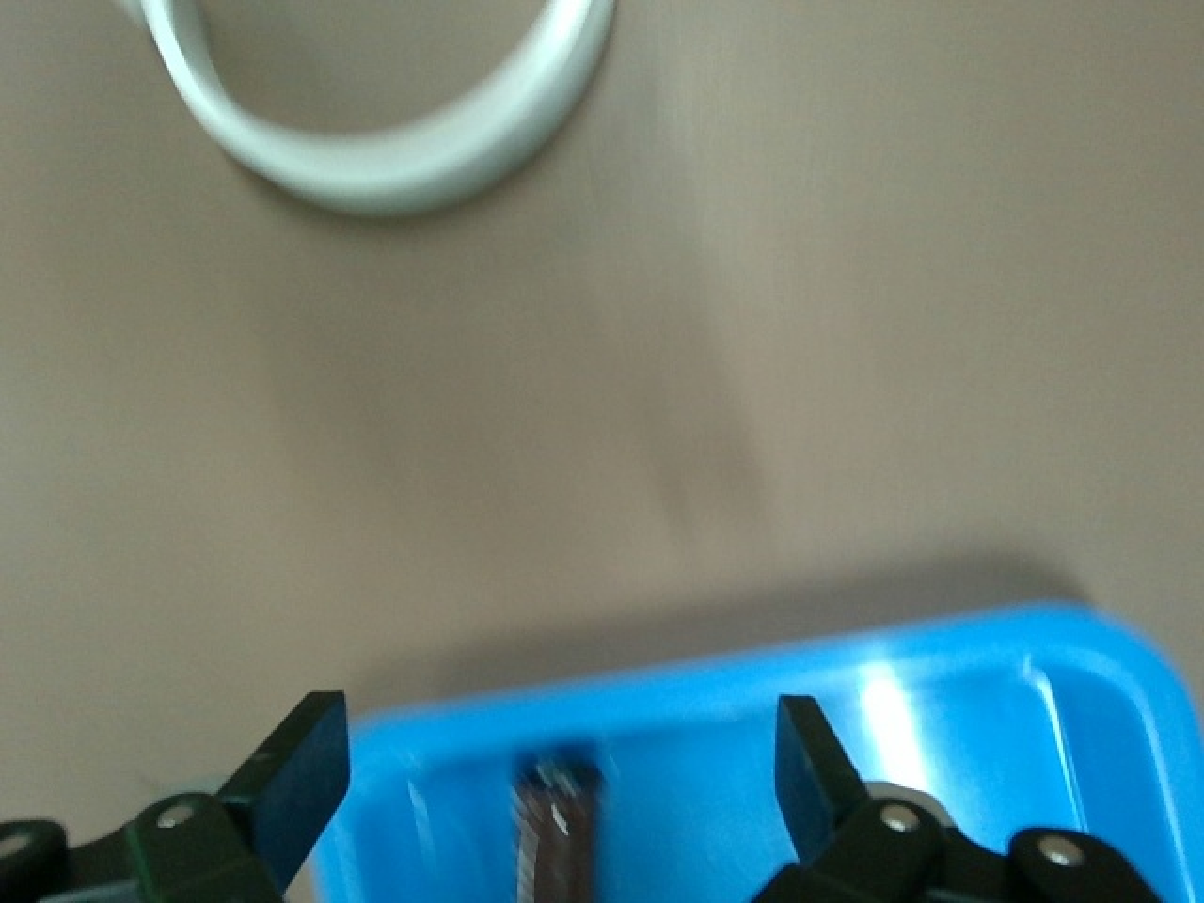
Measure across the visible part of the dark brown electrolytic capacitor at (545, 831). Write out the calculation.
Real span ≈ 2.4 cm
Edge pixels: (518, 831), (595, 831)
Apparent span = 595 - 518 = 77 px
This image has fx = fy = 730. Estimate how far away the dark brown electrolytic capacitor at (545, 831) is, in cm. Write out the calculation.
Distance = focal length * real span / apparent span = 730 * 2.4 / 77 = 22.8 cm
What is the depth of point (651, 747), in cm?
24.1
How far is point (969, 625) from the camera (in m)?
0.201
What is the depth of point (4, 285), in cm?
28.3
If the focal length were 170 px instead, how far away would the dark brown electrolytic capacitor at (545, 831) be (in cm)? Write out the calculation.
Distance = focal length * real span / apparent span = 170 * 2.4 / 77 = 5.3 cm
